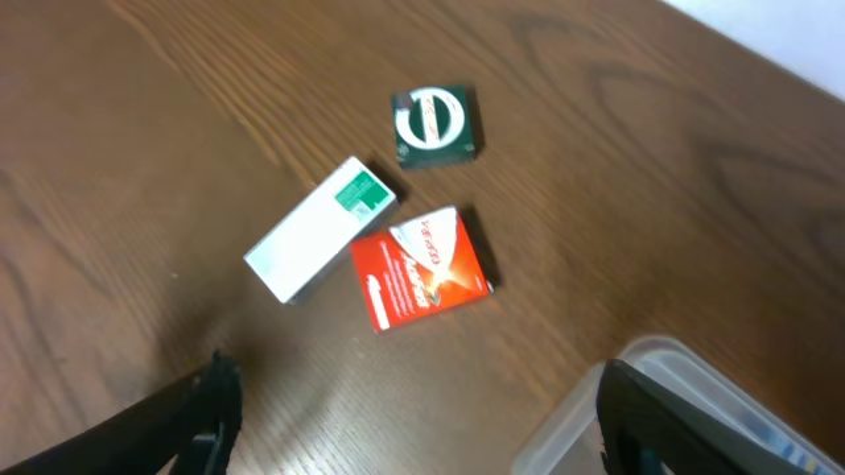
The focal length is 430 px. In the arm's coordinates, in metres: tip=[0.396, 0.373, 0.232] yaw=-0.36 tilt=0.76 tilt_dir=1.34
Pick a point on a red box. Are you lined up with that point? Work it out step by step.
Red box: pixel (420, 276)
Where the gripper would land if lowered vertically: (457, 383)
Offset right in the image ≈ -0.025 m
Offset up in the image ≈ 0.074 m
Image right, in the arm's axes = (cos(yaw), sin(yaw)) = (cos(-0.36), sin(-0.36)) = (0.936, -0.352)
Image up, in the arm's axes = (-sin(yaw), cos(yaw)) = (0.352, 0.936)
Move = offset right × image right + offset up × image up = -0.025 × (0.936, -0.352) + 0.074 × (0.352, 0.936) = (0.003, 0.078) m
Target = tip + move = (0.396, 0.373) + (0.003, 0.078) = (0.399, 0.451) m
Length of the move = √(0.003² + 0.078²) = 0.078 m
Lined up (within 0.02 m)? 0.078 ≥ 0.02, so no
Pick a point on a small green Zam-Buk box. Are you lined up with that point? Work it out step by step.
Small green Zam-Buk box: pixel (432, 126)
Where the gripper would land if lowered vertically: (457, 383)
Offset right in the image ≈ -0.015 m
Offset up in the image ≈ 0.197 m
Image right, in the arm's axes = (cos(yaw), sin(yaw)) = (cos(-0.36), sin(-0.36)) = (0.936, -0.352)
Image up, in the arm's axes = (-sin(yaw), cos(yaw)) = (0.352, 0.936)
Move = offset right × image right + offset up × image up = -0.015 × (0.936, -0.352) + 0.197 × (0.352, 0.936) = (0.055, 0.190) m
Target = tip + move = (0.396, 0.373) + (0.055, 0.190) = (0.451, 0.563) m
Length of the move = √(0.055² + 0.190²) = 0.198 m
Lined up (within 0.02 m)? 0.198 ≥ 0.02, so no
